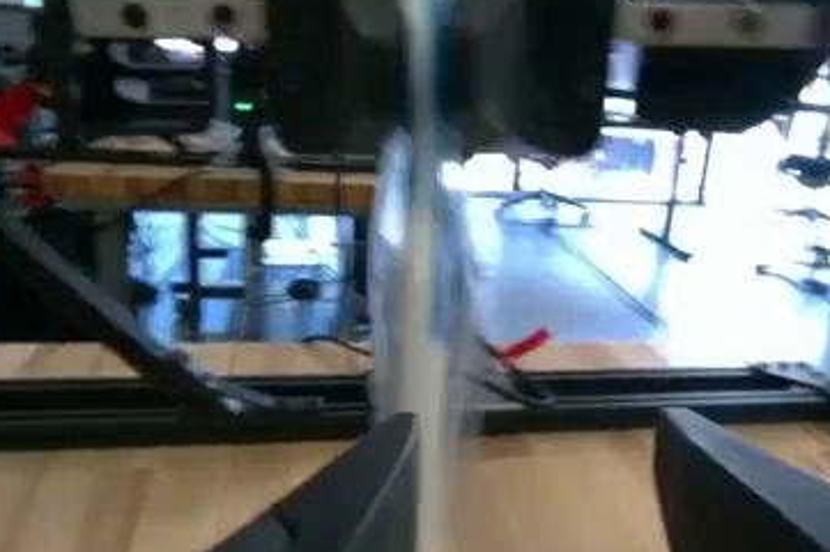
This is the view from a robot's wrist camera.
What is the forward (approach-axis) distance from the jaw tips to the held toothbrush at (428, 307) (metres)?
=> 0.041
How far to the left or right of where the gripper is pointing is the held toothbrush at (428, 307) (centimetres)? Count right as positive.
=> -2.1
